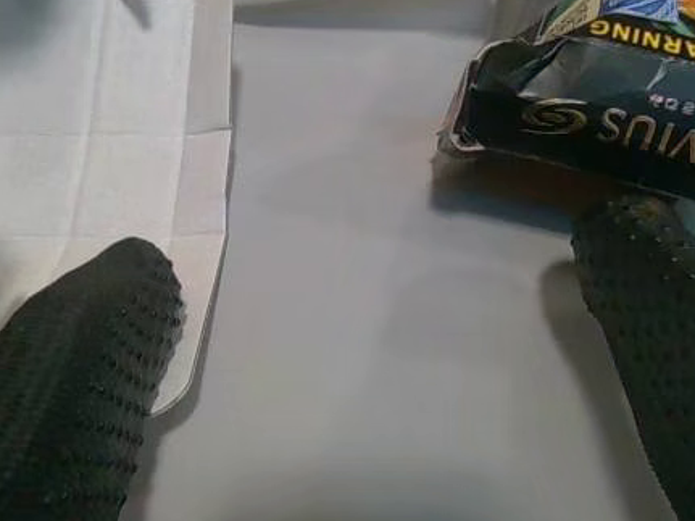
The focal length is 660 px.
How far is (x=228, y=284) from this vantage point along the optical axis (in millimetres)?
118

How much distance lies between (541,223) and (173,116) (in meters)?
0.073

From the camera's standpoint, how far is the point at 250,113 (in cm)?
14.7

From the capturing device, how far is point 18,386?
2.41 inches

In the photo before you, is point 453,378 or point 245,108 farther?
point 245,108

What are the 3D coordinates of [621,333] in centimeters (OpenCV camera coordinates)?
(3.6, 1.0, 9.0)

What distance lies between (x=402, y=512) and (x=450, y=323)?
0.032 m

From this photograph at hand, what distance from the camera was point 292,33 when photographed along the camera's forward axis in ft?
0.540

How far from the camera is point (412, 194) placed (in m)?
0.131

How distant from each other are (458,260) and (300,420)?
0.041 m

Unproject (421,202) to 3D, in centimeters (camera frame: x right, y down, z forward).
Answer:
(1.4, -1.1, 13.0)

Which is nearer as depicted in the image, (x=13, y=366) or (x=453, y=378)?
(x=13, y=366)

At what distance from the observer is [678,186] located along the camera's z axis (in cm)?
11.1

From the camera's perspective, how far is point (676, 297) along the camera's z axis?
0.252ft

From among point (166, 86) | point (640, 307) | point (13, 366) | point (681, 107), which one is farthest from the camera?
point (166, 86)

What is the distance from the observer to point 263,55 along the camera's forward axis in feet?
0.527
